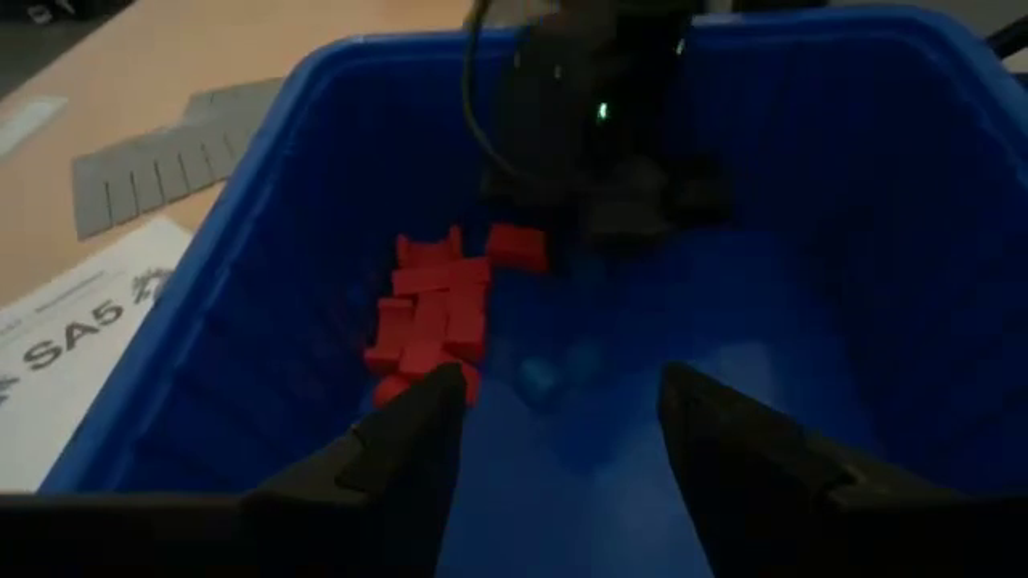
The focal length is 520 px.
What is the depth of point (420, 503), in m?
0.07
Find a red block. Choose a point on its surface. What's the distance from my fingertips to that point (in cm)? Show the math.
Where the fingertips would meet: at (565, 384), depth ≈ 11.0 cm
Red block: at (516, 246), depth ≈ 47.0 cm
Ahead = object depth − fingertip depth = 47.0 − 11.0 = 36.0 cm
Right of the fingertips ≈ -1.1 cm
Down from the fingertips ≈ -6.1 cm
Distance = √(ahead² + right² + down²) = √(36.0² + (-1.1)² + (-6.1)²) = 36.5 cm
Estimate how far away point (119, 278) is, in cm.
53.9
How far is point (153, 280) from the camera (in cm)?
53.5
